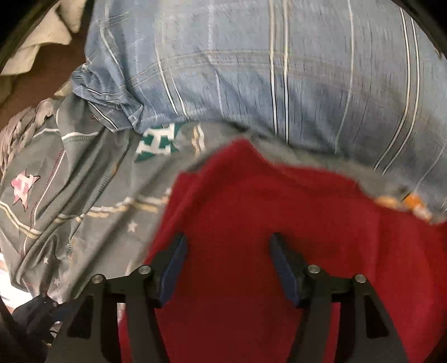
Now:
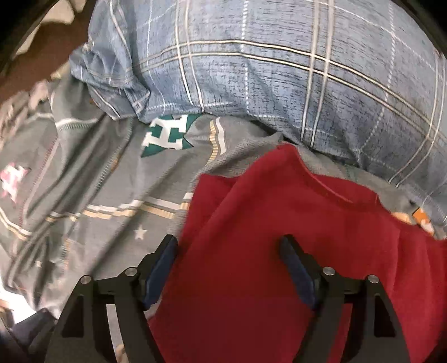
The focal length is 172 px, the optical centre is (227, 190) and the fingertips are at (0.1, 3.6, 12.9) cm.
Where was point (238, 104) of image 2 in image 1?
[214, 108]
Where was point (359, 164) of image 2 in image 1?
[339, 154]
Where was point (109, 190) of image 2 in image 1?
[109, 193]
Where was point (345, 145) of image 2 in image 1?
[320, 136]
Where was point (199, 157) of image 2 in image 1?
[183, 159]
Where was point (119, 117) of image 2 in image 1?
[117, 130]
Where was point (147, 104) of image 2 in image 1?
[141, 117]
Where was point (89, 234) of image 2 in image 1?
[90, 231]
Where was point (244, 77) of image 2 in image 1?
[216, 84]
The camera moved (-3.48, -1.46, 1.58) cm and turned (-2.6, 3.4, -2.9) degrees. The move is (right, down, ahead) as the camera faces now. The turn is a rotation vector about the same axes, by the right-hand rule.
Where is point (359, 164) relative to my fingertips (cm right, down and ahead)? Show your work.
Same point in image 1: (339, 154)
Lens distortion: too large to triangulate
Estimated depth: about 16.7 cm
Right of the camera: about 16.7 cm
Down from the camera: about -3.2 cm
Offset = (right, down, depth) - fingertips = (16.7, -3.2, 16.7) - (0.1, 3.6, 12.9) = (16.6, -6.8, 3.8) cm
Between the fingers? no
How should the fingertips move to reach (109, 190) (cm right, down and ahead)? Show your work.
Same point in image 1: (109, 193)
Lens distortion: too large to triangulate
Estimated depth: about 19.1 cm
Right of the camera: about -15.8 cm
Down from the camera: about 0.1 cm
Offset = (right, down, depth) - fingertips = (-15.8, 0.1, 19.1) - (0.1, 3.6, 12.9) = (-15.9, -3.5, 6.2) cm
Between the fingers? no
